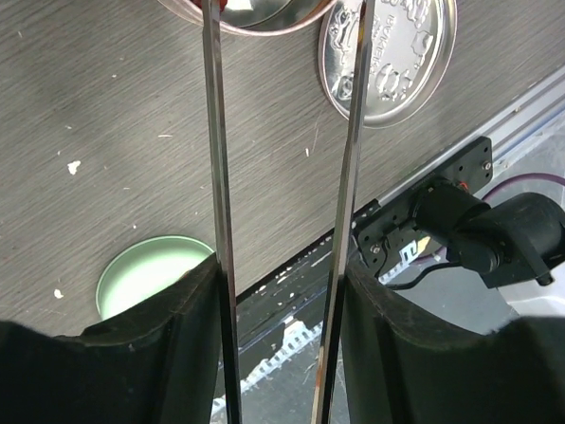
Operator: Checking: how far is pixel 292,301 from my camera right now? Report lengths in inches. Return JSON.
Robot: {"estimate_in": 16.3}
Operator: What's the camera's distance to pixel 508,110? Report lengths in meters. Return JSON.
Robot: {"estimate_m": 0.435}
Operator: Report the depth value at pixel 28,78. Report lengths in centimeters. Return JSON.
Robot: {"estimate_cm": 22.2}
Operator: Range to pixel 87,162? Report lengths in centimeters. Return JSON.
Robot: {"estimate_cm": 25.7}
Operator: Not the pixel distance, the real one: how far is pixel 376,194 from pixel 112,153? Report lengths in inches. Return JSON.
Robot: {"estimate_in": 10.3}
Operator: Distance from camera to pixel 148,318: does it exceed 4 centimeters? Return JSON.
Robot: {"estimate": true}
